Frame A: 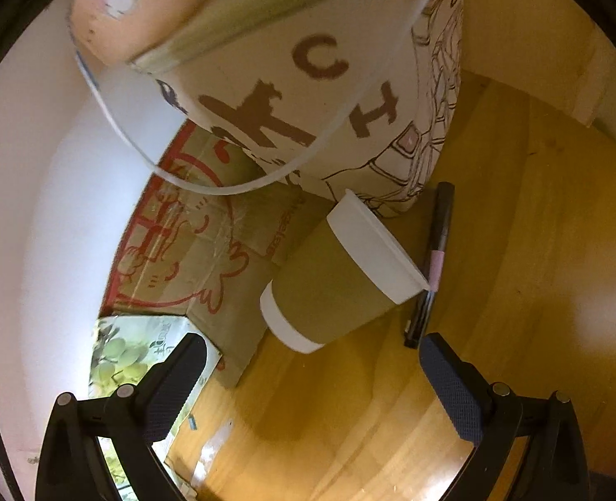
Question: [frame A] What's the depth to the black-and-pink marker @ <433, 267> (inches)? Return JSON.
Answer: {"estimate_in": 5.8}

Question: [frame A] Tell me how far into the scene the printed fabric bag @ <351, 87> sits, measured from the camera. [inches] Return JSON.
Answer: {"estimate_in": 2.7}

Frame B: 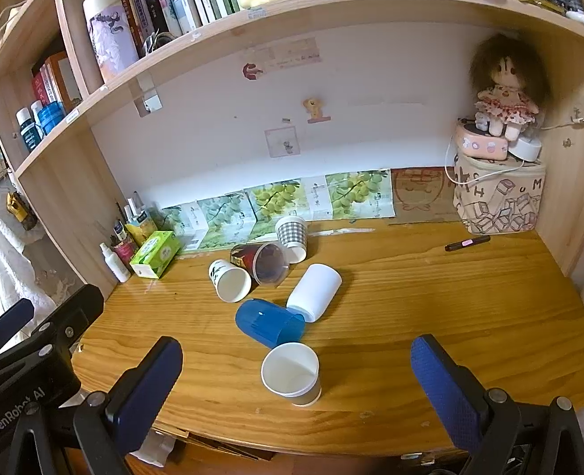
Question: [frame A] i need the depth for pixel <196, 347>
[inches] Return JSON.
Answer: {"estimate_in": 3.8}

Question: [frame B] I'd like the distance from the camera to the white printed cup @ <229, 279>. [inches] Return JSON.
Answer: {"estimate_in": 20.2}

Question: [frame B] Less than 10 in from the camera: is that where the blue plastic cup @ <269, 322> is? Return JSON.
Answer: {"estimate": false}

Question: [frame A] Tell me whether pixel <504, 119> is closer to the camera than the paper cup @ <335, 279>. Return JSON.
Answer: {"estimate": false}

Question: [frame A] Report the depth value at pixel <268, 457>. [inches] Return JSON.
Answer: {"estimate_in": 6.6}

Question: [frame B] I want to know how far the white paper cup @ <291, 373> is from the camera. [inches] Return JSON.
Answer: {"estimate_in": 11.9}

